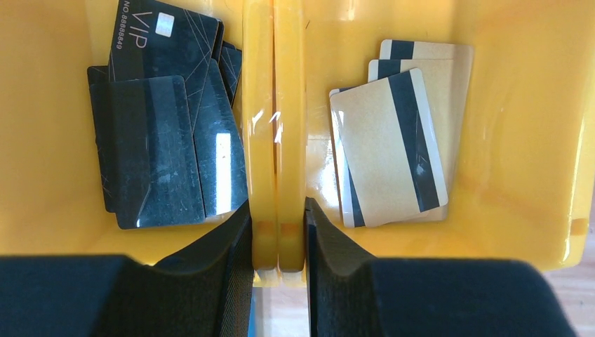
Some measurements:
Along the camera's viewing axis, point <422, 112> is 7 in out.
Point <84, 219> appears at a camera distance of 7 in.
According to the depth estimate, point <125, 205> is 7 in from the camera.
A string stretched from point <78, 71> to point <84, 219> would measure 3 in.
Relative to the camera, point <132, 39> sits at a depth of 7 in.
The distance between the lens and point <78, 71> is 7 in.
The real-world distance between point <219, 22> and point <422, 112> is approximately 5 in.
